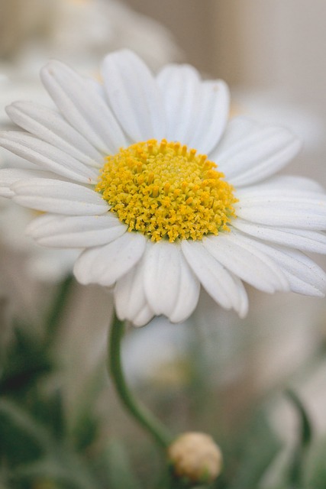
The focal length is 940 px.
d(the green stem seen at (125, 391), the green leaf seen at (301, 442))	0.03 meters
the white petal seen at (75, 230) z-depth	0.09 meters
